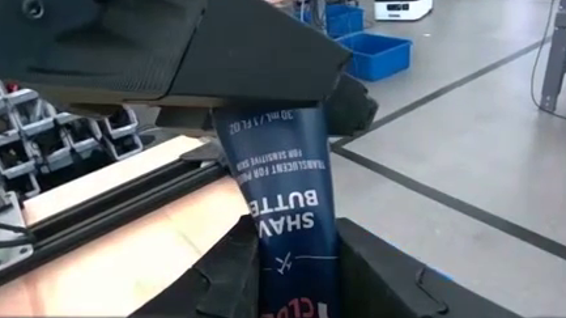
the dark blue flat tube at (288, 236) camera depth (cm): 9
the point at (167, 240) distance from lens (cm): 52
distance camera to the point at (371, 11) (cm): 456
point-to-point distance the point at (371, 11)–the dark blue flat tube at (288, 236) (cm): 483
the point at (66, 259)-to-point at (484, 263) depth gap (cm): 103
